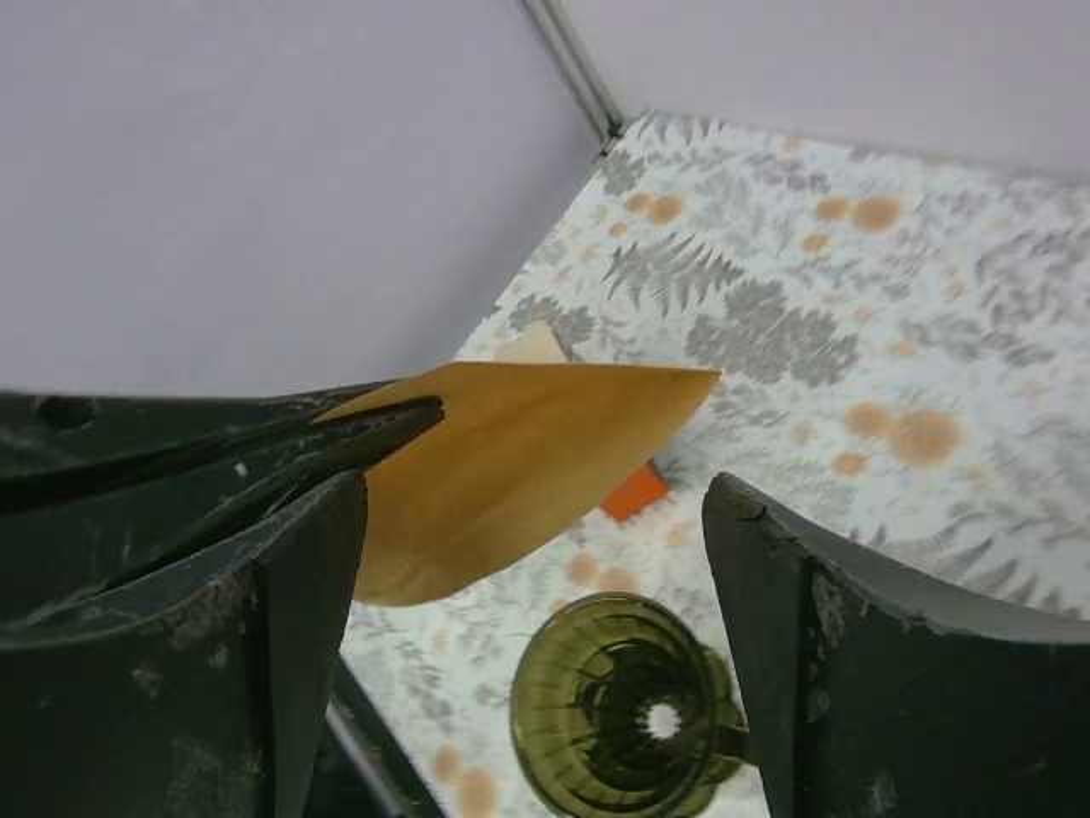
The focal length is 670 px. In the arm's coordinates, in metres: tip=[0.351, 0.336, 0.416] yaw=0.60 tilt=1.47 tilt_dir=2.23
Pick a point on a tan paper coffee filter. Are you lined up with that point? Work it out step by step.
Tan paper coffee filter: pixel (535, 442)
Spot straight below the gripper: (832, 713)
Offset right in the image ≈ -0.008 m
Offset up in the image ≈ 0.021 m
Image right, in the arm's axes = (cos(yaw), sin(yaw)) = (cos(0.60), sin(0.60)) = (0.825, 0.565)
Image up, in the arm's axes = (-sin(yaw), cos(yaw)) = (-0.565, 0.825)
Move = offset right × image right + offset up × image up = -0.008 × (0.825, 0.565) + 0.021 × (-0.565, 0.825) = (-0.018, 0.013) m
Target = tip + move = (0.351, 0.336) + (-0.018, 0.013) = (0.333, 0.349) m
Length of the move = √((-0.018)² + 0.013²) = 0.022 m
Lined up (within 0.02 m)? 0.022 ≥ 0.02, so no
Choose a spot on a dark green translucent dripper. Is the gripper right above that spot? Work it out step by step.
Dark green translucent dripper: pixel (625, 716)
Spot straight below the gripper: (832, 713)
Offset right in the image ≈ -0.090 m
Offset up in the image ≈ -0.011 m
Image right, in the arm's axes = (cos(yaw), sin(yaw)) = (cos(0.60), sin(0.60)) = (0.825, 0.565)
Image up, in the arm's axes = (-sin(yaw), cos(yaw)) = (-0.565, 0.825)
Move = offset right × image right + offset up × image up = -0.090 × (0.825, 0.565) + (-0.011) × (-0.565, 0.825) = (-0.068, -0.060) m
Target = tip + move = (0.351, 0.336) + (-0.068, -0.060) = (0.283, 0.276) m
Length of the move = √((-0.068)² + (-0.060)²) = 0.091 m
Lined up (within 0.02 m)? 0.091 ≥ 0.02, so no
